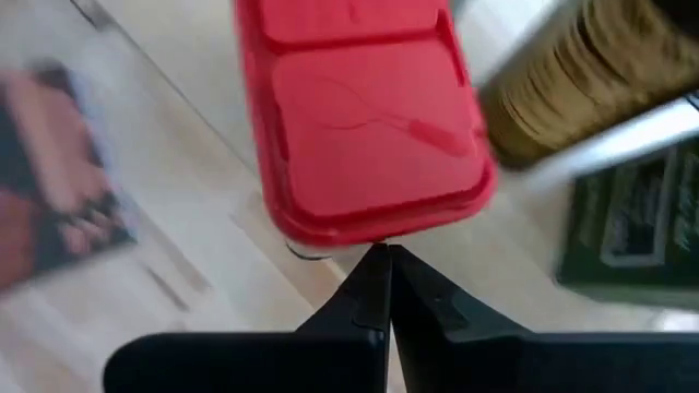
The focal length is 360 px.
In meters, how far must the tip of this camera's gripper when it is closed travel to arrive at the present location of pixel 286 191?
0.039

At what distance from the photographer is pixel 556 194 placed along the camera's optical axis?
1.095ft

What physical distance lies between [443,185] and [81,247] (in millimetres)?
277

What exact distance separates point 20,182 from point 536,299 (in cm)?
41.8

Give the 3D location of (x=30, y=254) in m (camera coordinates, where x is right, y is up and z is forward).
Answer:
(-0.232, -0.040, 0.248)

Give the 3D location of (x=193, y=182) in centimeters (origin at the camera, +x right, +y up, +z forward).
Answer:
(-13.0, 1.2, 28.0)

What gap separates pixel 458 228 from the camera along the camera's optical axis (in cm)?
31.1

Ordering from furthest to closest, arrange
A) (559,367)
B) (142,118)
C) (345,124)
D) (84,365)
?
(142,118), (84,365), (345,124), (559,367)

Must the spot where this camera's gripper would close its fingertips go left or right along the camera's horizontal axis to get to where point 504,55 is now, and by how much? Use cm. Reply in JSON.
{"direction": "right", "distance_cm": 13.7}

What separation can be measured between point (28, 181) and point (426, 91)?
30.1 cm

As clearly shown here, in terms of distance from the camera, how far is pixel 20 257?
0.810ft

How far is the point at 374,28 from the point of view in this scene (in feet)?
0.338

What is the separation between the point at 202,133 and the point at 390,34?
23.0cm

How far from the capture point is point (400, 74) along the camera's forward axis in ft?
0.332

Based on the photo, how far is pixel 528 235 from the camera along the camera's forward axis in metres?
0.321

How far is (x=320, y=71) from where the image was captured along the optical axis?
98 millimetres

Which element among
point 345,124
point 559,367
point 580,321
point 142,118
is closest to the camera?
point 559,367

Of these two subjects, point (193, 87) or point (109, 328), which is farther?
point (193, 87)

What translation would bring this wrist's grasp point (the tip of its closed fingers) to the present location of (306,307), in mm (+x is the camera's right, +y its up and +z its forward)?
(-50, -67, 167)

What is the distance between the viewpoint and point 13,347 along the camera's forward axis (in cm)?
24.0

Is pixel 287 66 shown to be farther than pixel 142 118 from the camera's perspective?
No

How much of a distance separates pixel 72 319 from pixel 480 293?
31.2 centimetres

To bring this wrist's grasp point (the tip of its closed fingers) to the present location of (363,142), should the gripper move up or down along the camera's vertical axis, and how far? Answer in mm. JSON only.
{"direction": "up", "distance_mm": 33}

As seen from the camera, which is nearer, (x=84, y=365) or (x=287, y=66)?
(x=287, y=66)

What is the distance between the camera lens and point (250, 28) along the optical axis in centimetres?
9.9

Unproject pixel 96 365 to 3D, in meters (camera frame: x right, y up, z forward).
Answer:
(-0.183, -0.117, 0.246)

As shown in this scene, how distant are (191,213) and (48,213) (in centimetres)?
9.7
